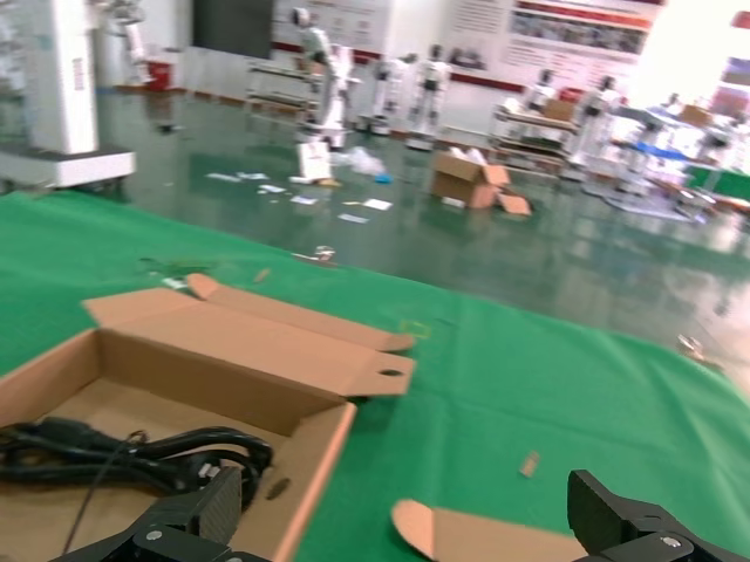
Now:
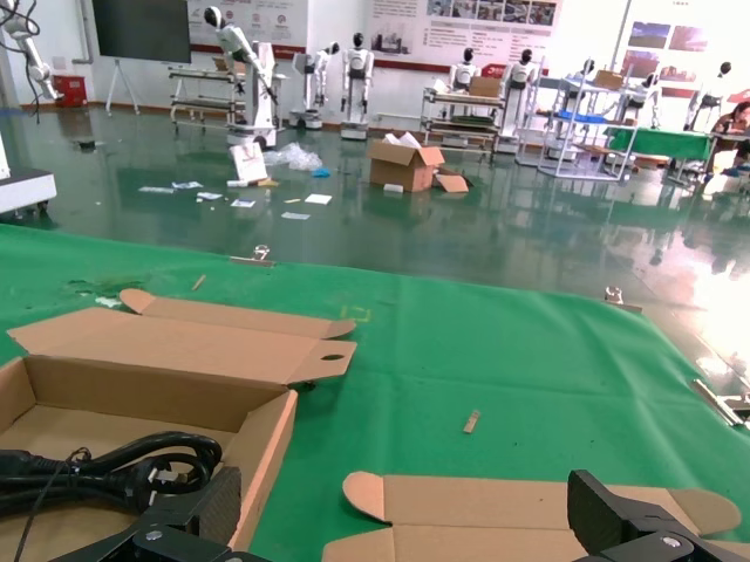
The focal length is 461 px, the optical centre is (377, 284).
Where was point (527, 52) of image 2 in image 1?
[609, 78]
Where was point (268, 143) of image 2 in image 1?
[335, 144]
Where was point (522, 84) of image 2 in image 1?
[598, 111]
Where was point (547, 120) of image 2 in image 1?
[621, 150]
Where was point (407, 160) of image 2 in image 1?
[470, 176]
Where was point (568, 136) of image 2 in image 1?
[642, 169]
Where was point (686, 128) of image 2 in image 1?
out of view
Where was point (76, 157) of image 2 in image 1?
[156, 138]
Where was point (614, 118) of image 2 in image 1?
[695, 156]
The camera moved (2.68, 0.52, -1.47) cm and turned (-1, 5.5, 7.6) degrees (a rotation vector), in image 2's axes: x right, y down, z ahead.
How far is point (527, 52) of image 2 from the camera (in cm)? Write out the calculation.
Same point in image 1: (609, 78)
Lens distortion: small
Corrected for the turn = (609, 78) rotated by (1, -5.5, -7.6) degrees = (529, 51)
Parallax in x = 529 − 527 = 2 px, too small to triangulate
Depth ≈ 520.3 cm
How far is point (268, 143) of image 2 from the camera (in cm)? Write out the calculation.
Same point in image 1: (335, 144)
Lens distortion: small
Corrected for the turn = (335, 144) rotated by (1, -5.5, -7.6) degrees = (270, 143)
Parallax in x = 270 − 268 = 2 px, too small to triangulate
Depth ≈ 523.3 cm
